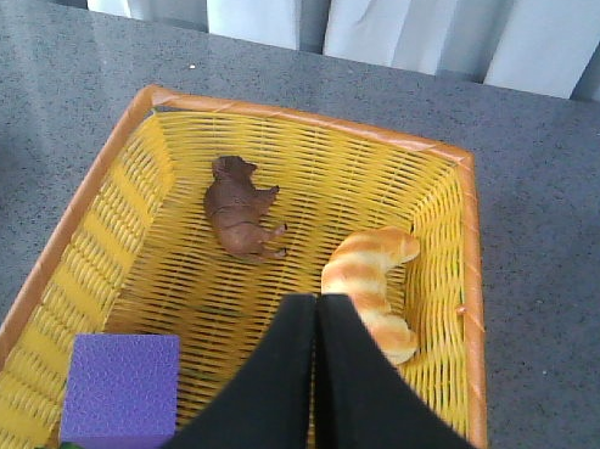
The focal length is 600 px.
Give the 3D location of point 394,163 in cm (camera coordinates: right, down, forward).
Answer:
(8.1, -5.2, 50.8)

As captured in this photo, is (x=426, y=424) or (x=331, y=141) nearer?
(x=426, y=424)

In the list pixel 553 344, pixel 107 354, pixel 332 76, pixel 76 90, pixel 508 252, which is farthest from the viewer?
pixel 332 76

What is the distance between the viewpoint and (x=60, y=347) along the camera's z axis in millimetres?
390

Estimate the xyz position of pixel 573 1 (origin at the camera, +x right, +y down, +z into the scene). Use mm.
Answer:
(260, -211, 556)

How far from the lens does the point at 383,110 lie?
2.018ft

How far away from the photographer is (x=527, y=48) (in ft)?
2.003

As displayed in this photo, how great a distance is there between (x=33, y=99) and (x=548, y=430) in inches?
20.75

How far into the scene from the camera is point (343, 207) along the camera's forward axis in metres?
0.521

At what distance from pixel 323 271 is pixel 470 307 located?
0.110 metres

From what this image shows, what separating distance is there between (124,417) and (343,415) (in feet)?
0.967

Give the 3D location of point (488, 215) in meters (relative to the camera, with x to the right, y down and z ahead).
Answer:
(0.173, -0.008, 0.546)

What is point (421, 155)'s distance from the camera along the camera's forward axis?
50.2cm

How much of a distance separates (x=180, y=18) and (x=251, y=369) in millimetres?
660

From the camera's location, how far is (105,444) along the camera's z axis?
0.336 meters

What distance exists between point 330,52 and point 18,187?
0.344m

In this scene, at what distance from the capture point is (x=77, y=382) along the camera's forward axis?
0.344 m

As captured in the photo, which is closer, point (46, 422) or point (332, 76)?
point (46, 422)

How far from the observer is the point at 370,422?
7.2 centimetres

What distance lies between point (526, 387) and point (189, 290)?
0.860 ft

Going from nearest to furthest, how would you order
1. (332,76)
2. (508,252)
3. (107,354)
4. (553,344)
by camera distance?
(107,354) → (553,344) → (508,252) → (332,76)

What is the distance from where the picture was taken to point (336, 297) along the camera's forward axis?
11.1 cm

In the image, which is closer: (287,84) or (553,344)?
(553,344)
